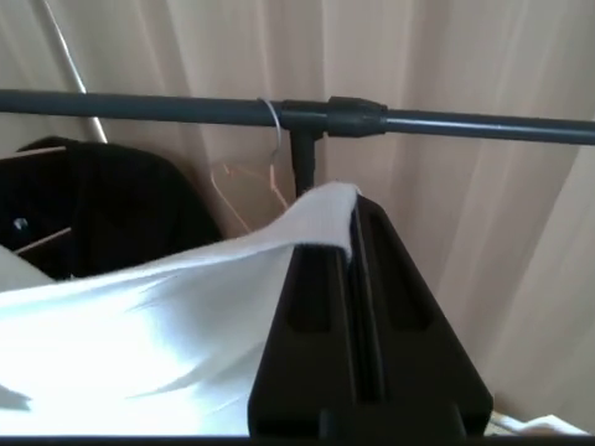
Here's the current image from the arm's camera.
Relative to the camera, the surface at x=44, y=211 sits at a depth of 57.7 cm.
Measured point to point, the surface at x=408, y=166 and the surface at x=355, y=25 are 26.8 cm apart.
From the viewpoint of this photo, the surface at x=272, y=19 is 57.8 cm away.
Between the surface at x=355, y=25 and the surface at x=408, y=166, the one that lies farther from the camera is the surface at x=408, y=166.
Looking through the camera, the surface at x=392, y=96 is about 63.9 cm away.
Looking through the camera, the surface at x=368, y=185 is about 76.2 cm away.
